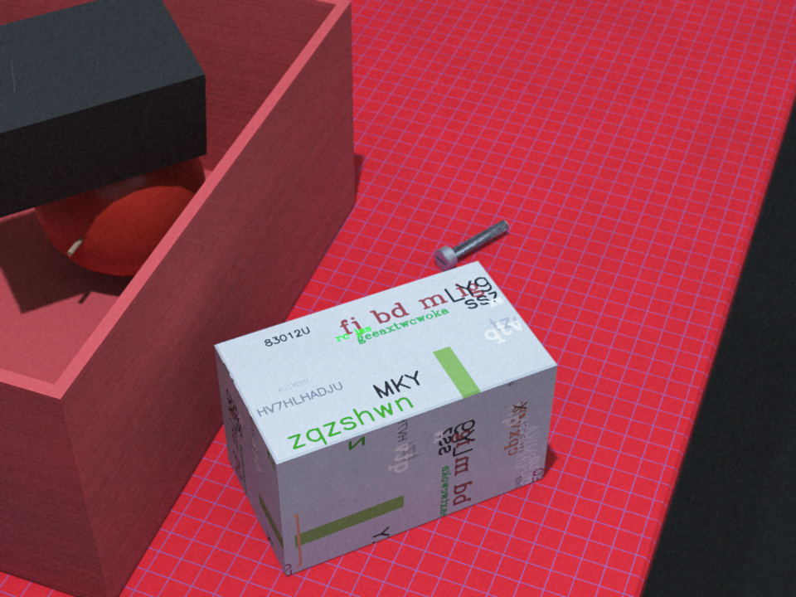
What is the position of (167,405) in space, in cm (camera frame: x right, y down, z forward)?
(-9.0, 4.2, 52.9)

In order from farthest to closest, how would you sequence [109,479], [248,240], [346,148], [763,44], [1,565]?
[763,44] > [346,148] > [248,240] > [1,565] > [109,479]

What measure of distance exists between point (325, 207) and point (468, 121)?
13.6 centimetres

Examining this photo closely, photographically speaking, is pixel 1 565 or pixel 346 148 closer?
pixel 1 565

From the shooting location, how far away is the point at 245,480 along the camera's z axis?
21.99 inches

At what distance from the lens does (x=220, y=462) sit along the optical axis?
22.83 inches

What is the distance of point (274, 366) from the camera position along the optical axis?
523 mm

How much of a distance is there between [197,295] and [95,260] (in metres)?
0.111

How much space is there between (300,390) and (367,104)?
11.52 inches

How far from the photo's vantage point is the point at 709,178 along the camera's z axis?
0.722 metres

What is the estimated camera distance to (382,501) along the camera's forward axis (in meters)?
0.533

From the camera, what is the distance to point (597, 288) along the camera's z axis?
660mm

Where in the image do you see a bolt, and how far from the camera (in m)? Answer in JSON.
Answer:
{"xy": [451, 255], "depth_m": 0.661}

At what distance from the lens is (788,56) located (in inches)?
31.73

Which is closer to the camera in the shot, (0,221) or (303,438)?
(303,438)

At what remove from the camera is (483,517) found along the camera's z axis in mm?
560

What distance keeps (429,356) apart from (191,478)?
0.399 feet

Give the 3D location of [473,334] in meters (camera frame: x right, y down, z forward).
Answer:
(0.030, 0.014, 0.536)
